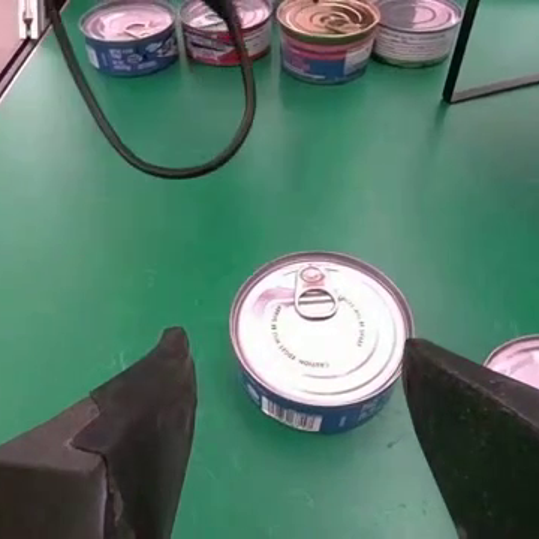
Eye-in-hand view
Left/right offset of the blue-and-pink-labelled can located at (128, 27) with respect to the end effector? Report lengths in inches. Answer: 5.2 in to the left
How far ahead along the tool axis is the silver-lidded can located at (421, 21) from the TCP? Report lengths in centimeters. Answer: ~39.0 cm
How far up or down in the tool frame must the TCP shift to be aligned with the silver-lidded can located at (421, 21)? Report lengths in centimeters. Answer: 11.5 cm up
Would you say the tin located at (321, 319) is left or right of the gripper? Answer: right
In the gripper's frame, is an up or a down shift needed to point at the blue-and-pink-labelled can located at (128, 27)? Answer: up
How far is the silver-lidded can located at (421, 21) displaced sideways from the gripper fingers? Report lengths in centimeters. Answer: 13.5 cm to the right
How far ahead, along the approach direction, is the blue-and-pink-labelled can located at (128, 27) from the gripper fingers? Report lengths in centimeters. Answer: ~40.7 cm
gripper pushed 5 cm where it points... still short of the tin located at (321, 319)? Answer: yes
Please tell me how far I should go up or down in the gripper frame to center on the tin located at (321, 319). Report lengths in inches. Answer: 1.9 in down
